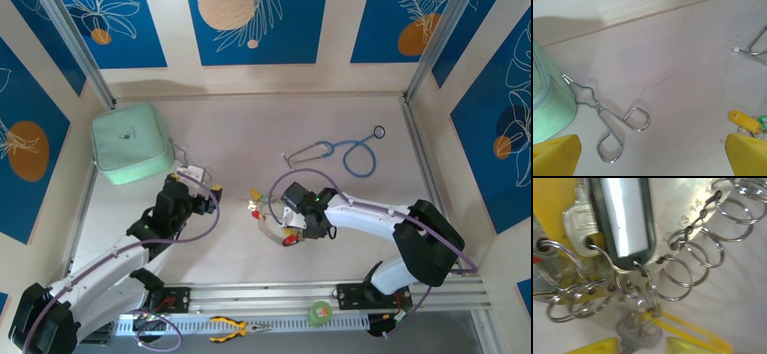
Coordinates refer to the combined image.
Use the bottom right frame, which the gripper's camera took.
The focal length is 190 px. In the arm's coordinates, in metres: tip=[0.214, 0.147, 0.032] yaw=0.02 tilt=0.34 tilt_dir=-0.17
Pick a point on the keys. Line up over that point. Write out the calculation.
Keys: at (582, 218)
Going straight down, the gripper lands at: (632, 322)
Gap right in the image ≈ -0.020 m
Gap up in the image ≈ 0.061 m
Image right, in the arm's axes = (cos(yaw), sin(yaw)) = (cos(0.02), sin(0.02)) = (1.000, 0.020)
Image up, in the arm's axes = (-sin(yaw), cos(yaw)) = (-0.020, 1.000)
Move = gap right × image right + gap up × image up = -0.020 × (1.000, 0.020) + 0.061 × (-0.020, 1.000) = (-0.021, 0.061) m
Target = tip + move = (0.214, 0.147) + (-0.021, 0.061) = (0.193, 0.208) m
Distance to move = √((-0.021)² + 0.061²) = 0.065 m
Lined up before the move (within 0.02 m)? 0.065 ≥ 0.02, so no
